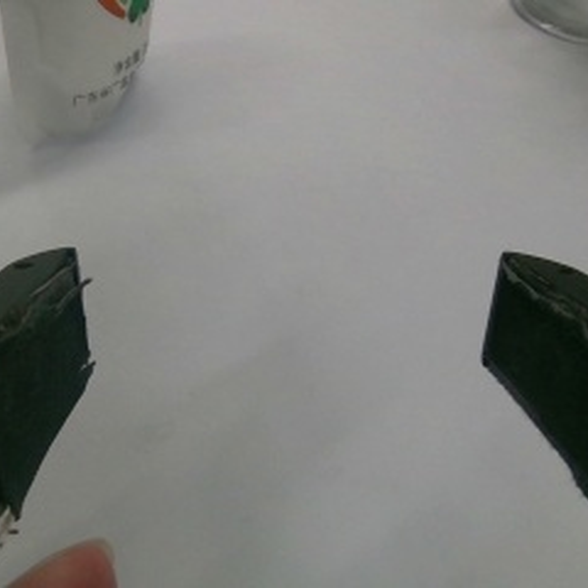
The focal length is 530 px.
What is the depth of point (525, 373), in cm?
9.3
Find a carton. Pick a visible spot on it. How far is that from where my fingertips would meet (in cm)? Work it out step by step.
Where the fingertips would meet: at (275, 271), depth: about 10.8 cm
Carton: at (79, 64), depth: about 20.0 cm
Ahead = object depth - fingertip depth = 20.0 - 10.8 = 9.2 cm
Right of the fingertips: about -7.0 cm
Down from the fingertips: about -8.2 cm
Distance = sqrt(ahead^2 + right^2 + down^2) = sqrt(9.2^2 + (-7.0)^2 + (-8.2)^2) = 14.2 cm
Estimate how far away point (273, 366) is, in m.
0.18
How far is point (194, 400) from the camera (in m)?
0.17
